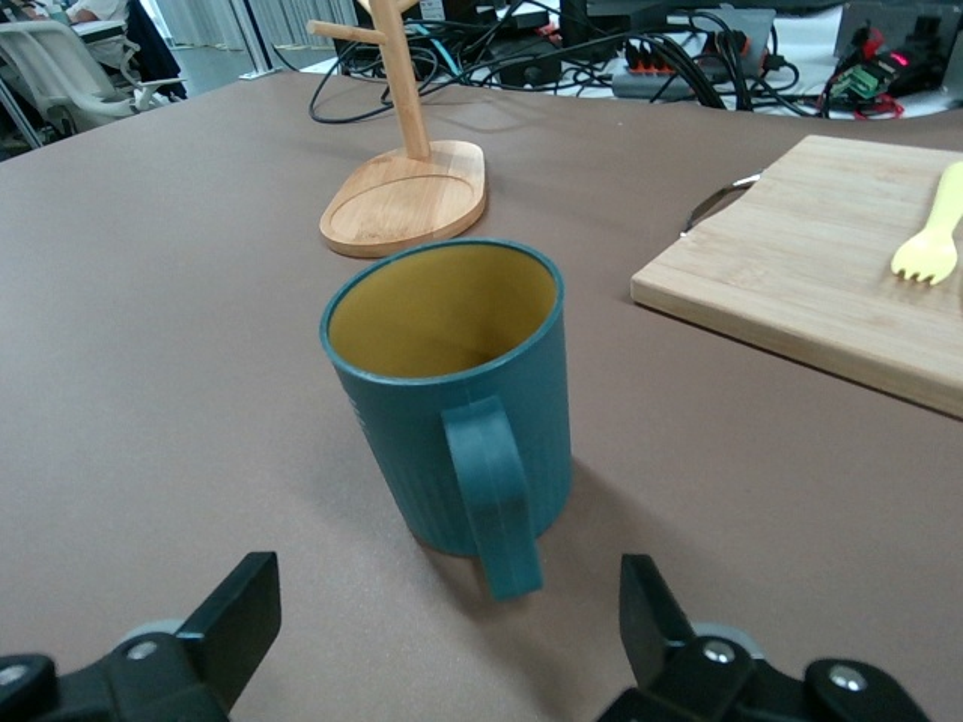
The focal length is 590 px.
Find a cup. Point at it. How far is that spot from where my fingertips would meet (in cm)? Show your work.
Where the fingertips would meet: at (449, 587), depth ≈ 16.4 cm
Cup: at (443, 339), depth ≈ 24.7 cm
Forward = object depth - fingertip depth = 24.7 - 16.4 = 8.3 cm
Right of the fingertips ≈ -0.8 cm
Down from the fingertips ≈ -7.4 cm
Total distance = sqrt(forward^2 + right^2 + down^2) = sqrt(8.3^2 + (-0.8)^2 + (-7.4)^2) = 11.1 cm
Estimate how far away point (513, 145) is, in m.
0.578
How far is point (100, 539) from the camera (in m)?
0.264
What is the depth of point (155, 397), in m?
0.343
